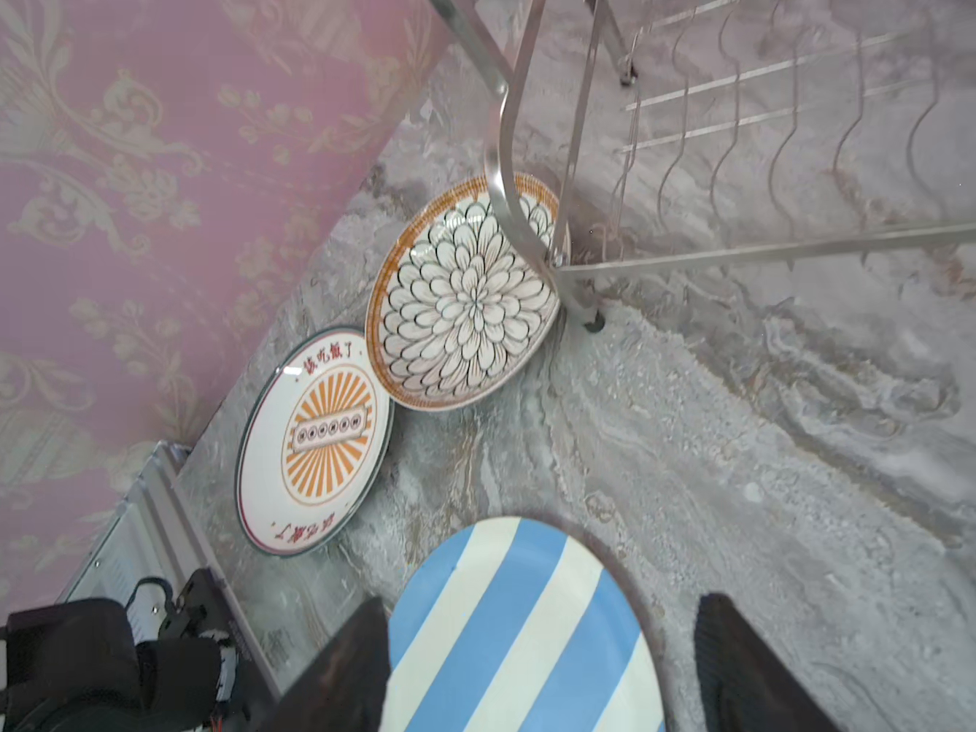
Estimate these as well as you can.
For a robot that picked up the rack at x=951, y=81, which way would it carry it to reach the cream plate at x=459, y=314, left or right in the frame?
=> left
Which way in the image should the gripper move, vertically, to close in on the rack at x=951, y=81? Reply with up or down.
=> up
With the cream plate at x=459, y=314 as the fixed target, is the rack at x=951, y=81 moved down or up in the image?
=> down
